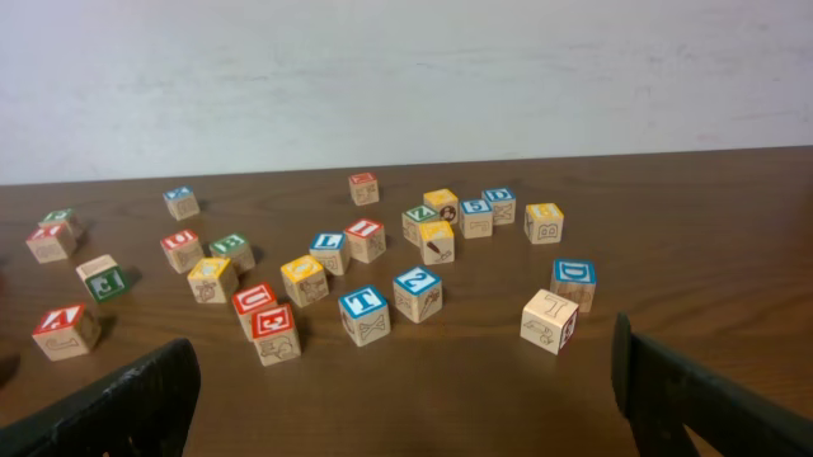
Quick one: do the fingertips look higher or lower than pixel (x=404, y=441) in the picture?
The fingertips are higher in the picture.

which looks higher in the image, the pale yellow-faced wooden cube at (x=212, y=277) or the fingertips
In the image, the pale yellow-faced wooden cube at (x=212, y=277) appears higher than the fingertips.

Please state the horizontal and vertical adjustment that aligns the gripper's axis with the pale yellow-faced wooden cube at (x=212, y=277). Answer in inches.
Move 6.7 inches left and 4.8 inches down.

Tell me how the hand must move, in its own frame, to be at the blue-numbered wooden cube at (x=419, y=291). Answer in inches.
The gripper should go 0.5 inches right, 4.4 inches down and 8.1 inches forward.

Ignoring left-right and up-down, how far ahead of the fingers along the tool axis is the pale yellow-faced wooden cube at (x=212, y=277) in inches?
Looks like 9.4 inches.

